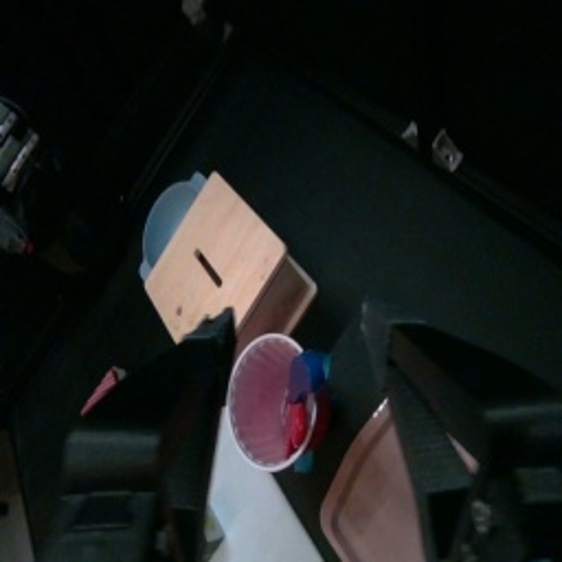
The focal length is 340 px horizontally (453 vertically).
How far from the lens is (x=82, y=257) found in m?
0.634

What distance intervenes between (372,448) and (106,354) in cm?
47.4

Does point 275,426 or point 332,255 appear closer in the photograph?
point 275,426

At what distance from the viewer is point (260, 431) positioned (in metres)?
0.397

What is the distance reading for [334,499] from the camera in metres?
0.388

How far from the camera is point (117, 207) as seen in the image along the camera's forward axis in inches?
26.69

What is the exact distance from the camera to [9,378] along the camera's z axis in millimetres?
696

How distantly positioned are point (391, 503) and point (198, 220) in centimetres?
34.3

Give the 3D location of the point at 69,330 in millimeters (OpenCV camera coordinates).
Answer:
(-422, 72, 671)

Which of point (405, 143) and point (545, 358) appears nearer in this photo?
point (545, 358)

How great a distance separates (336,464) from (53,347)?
590 mm

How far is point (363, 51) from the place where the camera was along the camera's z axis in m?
0.447

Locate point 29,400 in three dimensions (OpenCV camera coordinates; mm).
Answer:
(-496, 174, 664)

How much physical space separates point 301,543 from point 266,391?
0.440 ft

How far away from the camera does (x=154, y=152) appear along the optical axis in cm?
70.4

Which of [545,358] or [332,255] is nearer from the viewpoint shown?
[545,358]

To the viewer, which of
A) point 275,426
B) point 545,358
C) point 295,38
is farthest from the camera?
point 295,38

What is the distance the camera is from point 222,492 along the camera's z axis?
0.446 meters

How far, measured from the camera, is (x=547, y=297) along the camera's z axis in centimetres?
36.0

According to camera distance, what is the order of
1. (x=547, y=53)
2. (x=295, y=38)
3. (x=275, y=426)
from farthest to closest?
(x=295, y=38) → (x=275, y=426) → (x=547, y=53)

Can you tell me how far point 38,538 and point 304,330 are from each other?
0.514 metres

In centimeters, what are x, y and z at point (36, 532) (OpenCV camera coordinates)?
(-41.0, 31.1, 56.4)

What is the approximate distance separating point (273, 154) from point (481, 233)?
0.325 metres
